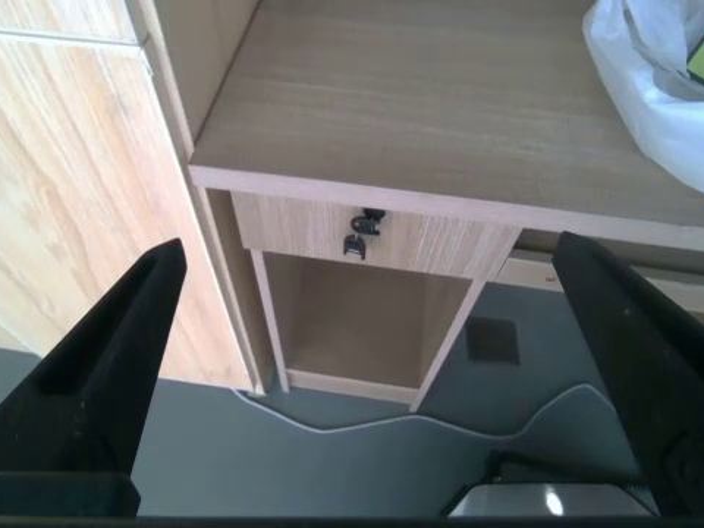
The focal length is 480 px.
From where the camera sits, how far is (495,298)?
1.21 m

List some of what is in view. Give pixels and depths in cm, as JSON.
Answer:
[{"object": "small black lock", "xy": [373, 214], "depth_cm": 47.8}, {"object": "bag", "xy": [690, 132], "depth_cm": 40.0}]

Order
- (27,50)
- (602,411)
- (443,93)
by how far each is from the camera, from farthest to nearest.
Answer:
(602,411), (443,93), (27,50)

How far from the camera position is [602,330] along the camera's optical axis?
0.11m

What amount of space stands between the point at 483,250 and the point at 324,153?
194 millimetres

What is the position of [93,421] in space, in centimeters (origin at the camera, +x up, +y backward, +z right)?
(-2.7, -8.0, -4.4)

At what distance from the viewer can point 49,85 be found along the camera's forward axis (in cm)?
38.7

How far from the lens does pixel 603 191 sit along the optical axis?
0.45m

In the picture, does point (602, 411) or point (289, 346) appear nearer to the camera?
point (289, 346)

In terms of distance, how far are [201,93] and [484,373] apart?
0.88 m

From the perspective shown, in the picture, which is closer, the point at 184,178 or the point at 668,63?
the point at 184,178

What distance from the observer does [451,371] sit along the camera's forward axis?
109.4 cm

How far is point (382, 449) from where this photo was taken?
3.257ft

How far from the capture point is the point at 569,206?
17.10 inches

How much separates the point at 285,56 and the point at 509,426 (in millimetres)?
860

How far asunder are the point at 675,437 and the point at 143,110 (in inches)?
16.42

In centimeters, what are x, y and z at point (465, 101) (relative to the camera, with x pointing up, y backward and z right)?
(16.4, -50.6, 11.7)

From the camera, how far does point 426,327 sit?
37.48 inches
